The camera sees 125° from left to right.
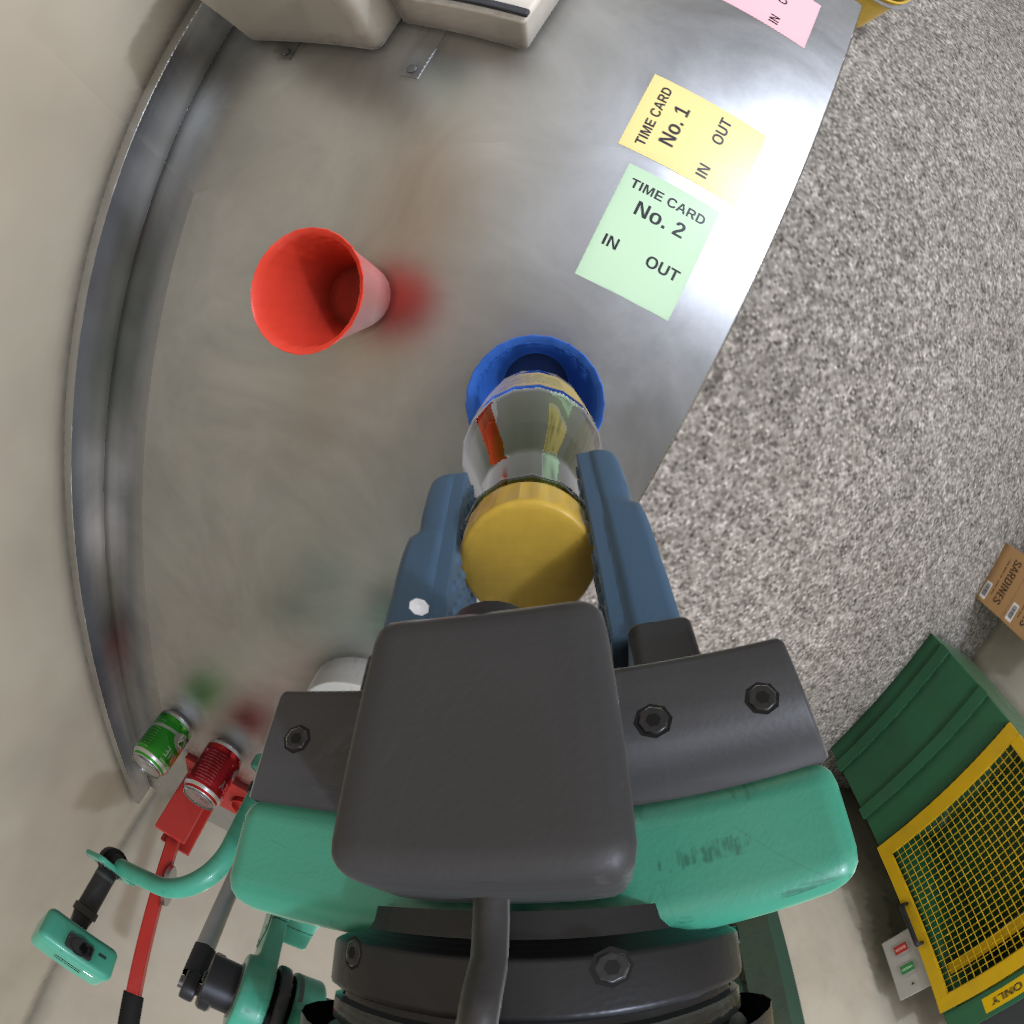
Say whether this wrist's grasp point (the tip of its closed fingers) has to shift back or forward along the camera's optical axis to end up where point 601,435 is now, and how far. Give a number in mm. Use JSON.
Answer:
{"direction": "forward", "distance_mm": 262}

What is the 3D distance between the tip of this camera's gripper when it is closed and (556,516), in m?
0.033

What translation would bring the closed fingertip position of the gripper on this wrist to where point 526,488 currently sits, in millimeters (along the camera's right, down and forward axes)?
(-1, 1, -26)

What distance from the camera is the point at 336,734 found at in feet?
0.191

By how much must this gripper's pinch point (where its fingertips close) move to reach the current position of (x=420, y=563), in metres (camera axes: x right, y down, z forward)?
(-0.023, 0.017, -0.032)

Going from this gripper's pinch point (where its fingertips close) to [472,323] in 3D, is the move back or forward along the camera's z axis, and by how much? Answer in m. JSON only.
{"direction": "forward", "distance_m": 0.232}

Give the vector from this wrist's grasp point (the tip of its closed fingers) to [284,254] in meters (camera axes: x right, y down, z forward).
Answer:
(-0.160, -0.170, 0.135)

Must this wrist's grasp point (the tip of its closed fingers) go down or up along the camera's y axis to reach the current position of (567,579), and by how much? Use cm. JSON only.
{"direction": "down", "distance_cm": 2.1}

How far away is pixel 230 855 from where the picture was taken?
1.176 feet

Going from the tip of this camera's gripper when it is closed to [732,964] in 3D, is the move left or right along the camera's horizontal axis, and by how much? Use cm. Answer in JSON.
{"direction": "right", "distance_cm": 1.9}

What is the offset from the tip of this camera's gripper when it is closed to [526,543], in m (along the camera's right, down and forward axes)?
(-0.001, 0.013, -0.029)

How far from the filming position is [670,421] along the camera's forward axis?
1.250 feet

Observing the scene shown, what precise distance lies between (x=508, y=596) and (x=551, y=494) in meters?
0.025

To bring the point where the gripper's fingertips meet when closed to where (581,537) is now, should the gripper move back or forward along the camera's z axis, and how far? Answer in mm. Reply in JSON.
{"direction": "back", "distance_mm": 30}

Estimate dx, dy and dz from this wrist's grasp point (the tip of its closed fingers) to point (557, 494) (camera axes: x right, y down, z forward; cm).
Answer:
(0.6, 0.3, -2.7)

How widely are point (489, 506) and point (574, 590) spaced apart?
0.086ft

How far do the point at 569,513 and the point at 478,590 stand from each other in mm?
27

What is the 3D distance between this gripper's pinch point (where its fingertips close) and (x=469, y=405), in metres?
0.172

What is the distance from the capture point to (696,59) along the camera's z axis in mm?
249

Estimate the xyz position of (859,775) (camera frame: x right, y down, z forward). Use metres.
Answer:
(1.603, 1.216, 1.511)
